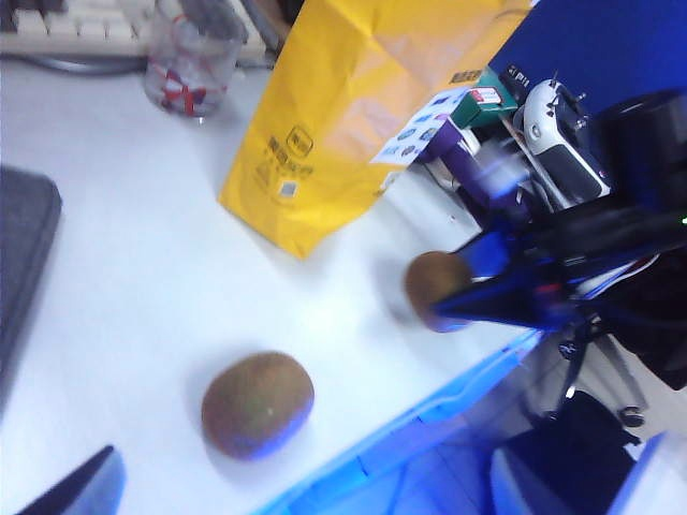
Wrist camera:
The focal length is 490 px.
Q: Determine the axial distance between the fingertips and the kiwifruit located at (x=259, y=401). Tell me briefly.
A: 143 mm in the pointing direction.
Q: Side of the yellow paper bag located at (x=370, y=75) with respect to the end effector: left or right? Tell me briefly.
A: The answer is right.
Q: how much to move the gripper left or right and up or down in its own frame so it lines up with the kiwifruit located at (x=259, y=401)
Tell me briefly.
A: Shift 46 mm to the left and 131 mm down.
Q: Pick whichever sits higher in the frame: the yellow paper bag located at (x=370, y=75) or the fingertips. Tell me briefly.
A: The yellow paper bag located at (x=370, y=75) is higher in the frame.
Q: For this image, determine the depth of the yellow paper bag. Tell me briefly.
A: 302 mm or so.
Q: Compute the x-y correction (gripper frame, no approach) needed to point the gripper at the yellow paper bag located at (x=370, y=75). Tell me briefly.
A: You'd move 18 mm to the right and 32 mm up.
